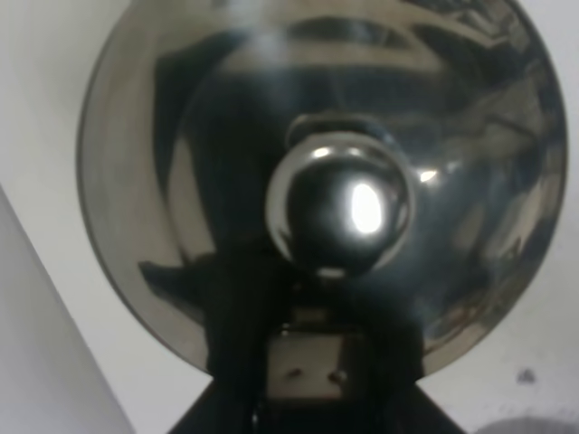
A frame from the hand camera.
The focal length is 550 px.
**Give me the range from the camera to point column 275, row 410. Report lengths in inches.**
Around 3.5 inches.

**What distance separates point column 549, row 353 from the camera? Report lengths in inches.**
Maybe 10.3 inches.

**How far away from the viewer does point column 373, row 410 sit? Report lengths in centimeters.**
Depth: 8.8 centimeters.

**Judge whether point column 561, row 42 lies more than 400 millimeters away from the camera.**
No.

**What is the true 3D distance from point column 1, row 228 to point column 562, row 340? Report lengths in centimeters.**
They're about 30.0 centimeters apart.

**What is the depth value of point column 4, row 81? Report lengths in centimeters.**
Looks like 28.6 centimeters.

